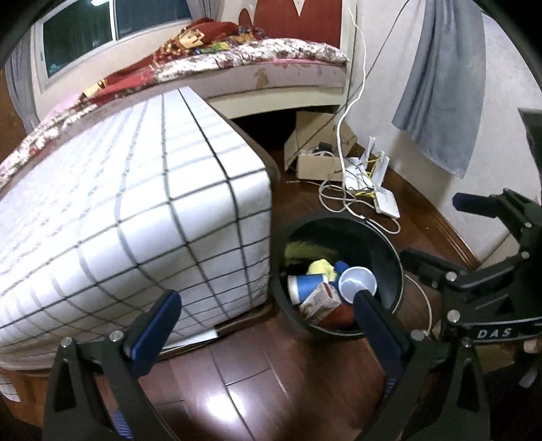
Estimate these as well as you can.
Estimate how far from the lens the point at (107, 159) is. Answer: Depth: 207 millimetres.
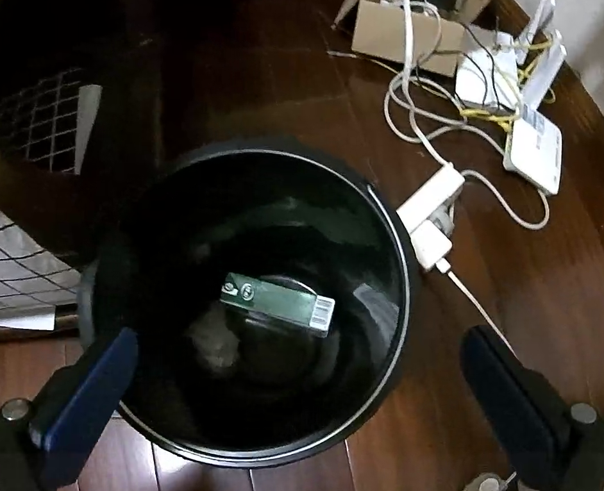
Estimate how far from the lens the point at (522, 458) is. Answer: Depth: 69 millimetres.
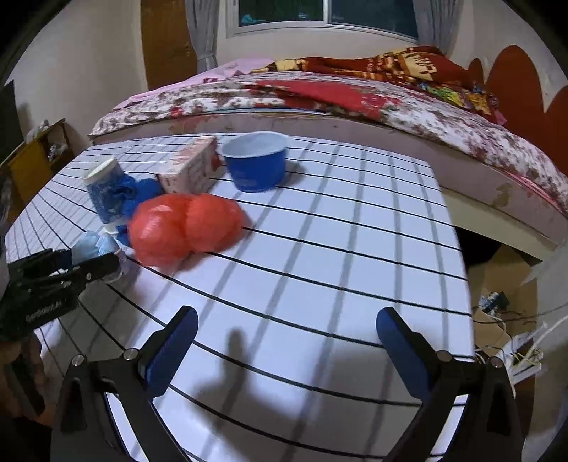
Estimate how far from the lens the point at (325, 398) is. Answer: Depth: 108 millimetres.
